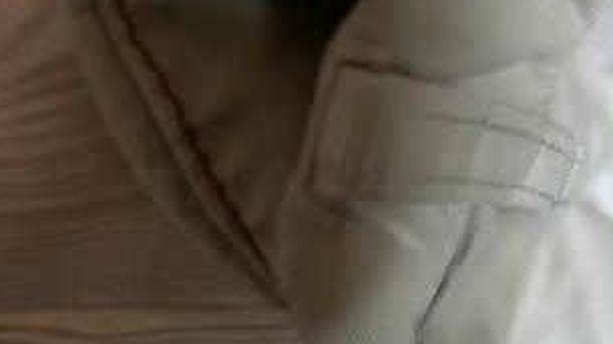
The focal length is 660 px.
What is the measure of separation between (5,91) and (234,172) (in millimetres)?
107

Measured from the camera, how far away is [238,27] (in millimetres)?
204

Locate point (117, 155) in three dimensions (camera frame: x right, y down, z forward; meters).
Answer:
(-0.072, -0.006, 0.260)

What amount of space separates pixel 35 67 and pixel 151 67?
0.256ft

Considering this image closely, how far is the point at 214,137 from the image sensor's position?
20.5 cm

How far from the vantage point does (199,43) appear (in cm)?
20.2

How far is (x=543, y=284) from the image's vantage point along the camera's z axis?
23.5 cm

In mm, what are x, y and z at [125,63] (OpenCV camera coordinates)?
(-52, -32, 198)

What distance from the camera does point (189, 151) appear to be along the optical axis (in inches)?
8.00

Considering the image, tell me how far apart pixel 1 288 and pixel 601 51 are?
247 mm

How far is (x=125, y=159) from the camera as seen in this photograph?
0.856 feet

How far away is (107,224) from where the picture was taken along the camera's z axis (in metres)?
0.267

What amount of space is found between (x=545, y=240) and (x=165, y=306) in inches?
6.00

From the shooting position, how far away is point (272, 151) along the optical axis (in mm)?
208

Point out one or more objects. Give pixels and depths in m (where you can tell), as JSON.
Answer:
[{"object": "table", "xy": [37, 186], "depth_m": 0.263}, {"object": "khaki shorts", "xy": [541, 23]}, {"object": "waistband", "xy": [169, 45], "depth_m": 0.200}]

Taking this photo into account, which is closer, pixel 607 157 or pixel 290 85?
pixel 290 85

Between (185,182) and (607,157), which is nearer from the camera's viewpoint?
(185,182)

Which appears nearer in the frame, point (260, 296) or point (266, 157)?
point (266, 157)
